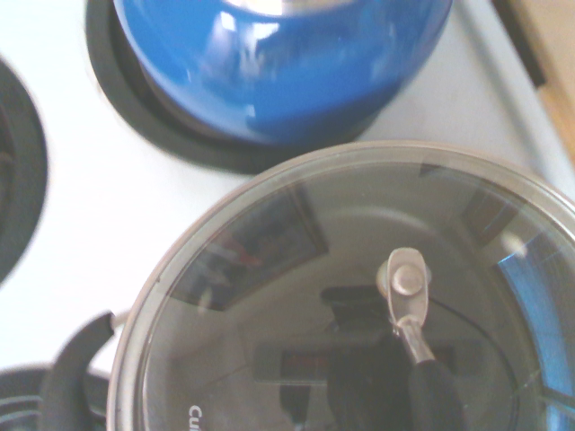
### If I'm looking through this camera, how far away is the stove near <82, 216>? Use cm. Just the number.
30.6

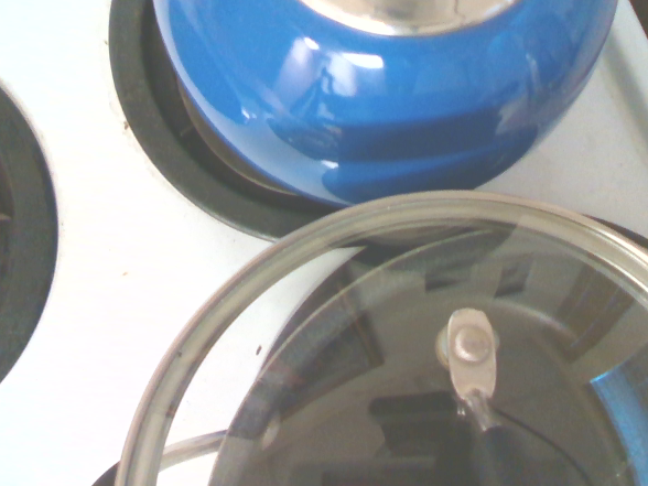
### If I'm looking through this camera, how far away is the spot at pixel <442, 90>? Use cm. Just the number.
19.2

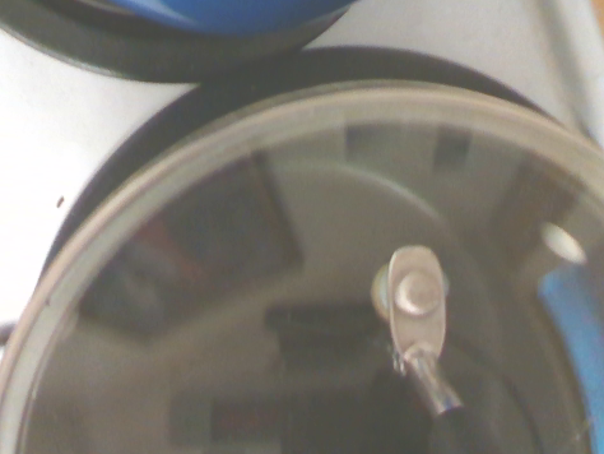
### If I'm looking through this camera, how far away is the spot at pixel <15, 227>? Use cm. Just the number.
26.3

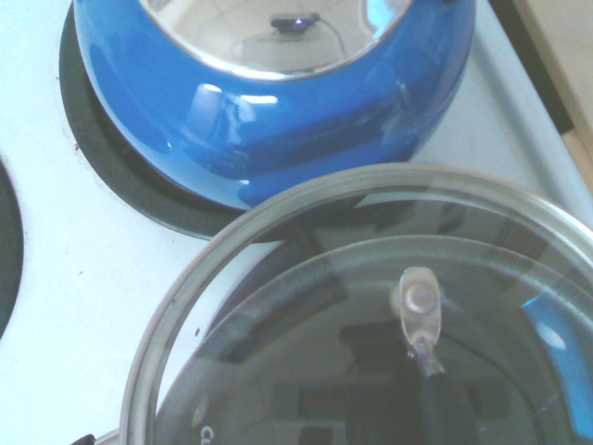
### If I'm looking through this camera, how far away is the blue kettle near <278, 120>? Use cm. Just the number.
18.9

